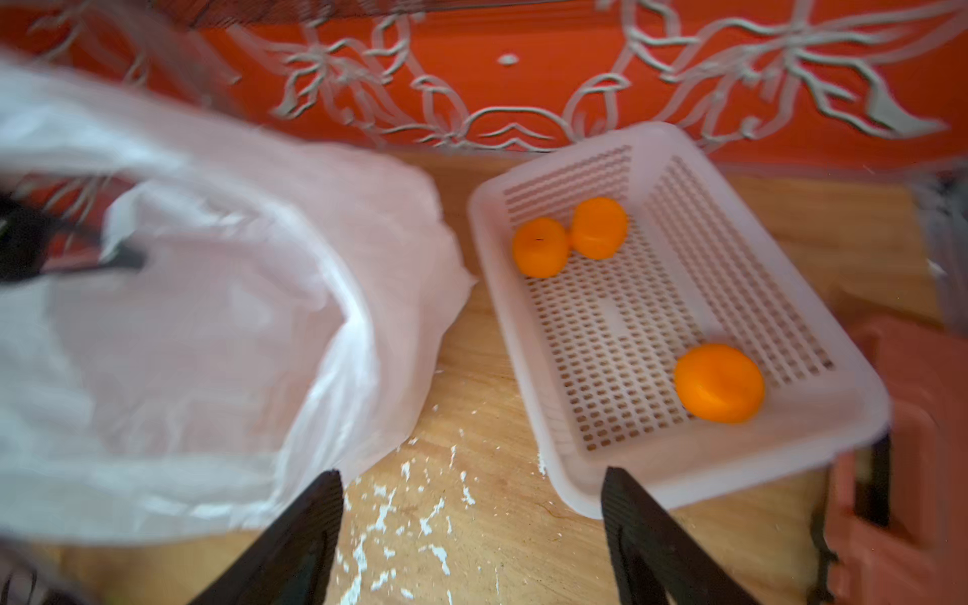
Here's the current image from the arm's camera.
In the left-right direction, the small glossy orange at <600, 221> is displaced from the claw by six inches right.
Right now, the perforated basket at <701, 280> is sixteen inches from the gripper tips.
For the fingertips to be even with the small glossy orange at <600, 221>, the arm must advance fourteen inches.
